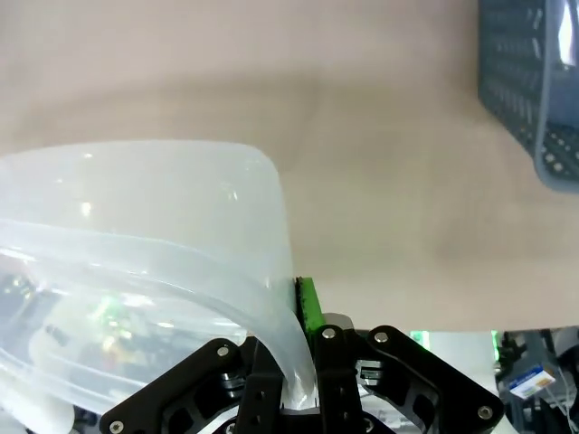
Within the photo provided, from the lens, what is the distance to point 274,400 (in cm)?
7.8

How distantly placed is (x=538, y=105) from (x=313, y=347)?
0.532ft

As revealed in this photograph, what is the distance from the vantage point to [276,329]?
103 millimetres

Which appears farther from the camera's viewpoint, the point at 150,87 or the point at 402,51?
the point at 150,87

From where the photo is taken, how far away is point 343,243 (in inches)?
13.11

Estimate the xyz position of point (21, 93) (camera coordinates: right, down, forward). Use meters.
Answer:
(-0.341, -0.165, 0.289)

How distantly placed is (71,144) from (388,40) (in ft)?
1.156

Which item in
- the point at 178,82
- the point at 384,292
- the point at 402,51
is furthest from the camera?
the point at 384,292

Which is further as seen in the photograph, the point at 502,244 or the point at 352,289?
the point at 352,289

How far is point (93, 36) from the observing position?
0.247m

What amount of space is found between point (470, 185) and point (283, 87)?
19.2 cm

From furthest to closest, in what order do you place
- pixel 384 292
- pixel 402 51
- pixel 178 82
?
pixel 384 292
pixel 178 82
pixel 402 51

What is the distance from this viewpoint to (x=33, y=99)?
0.961ft

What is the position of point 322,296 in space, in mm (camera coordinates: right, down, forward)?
(38, 85, 378)

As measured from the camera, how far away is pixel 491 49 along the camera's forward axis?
188mm

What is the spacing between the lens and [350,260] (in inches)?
13.54

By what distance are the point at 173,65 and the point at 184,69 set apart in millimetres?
12

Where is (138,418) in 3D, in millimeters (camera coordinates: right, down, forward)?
(-41, 52, 70)

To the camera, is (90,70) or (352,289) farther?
(352,289)

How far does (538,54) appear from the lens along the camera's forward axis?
0.118 meters

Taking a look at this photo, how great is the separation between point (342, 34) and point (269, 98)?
0.082 metres

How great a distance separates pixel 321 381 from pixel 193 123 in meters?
0.265

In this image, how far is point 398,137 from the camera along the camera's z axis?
0.264 meters
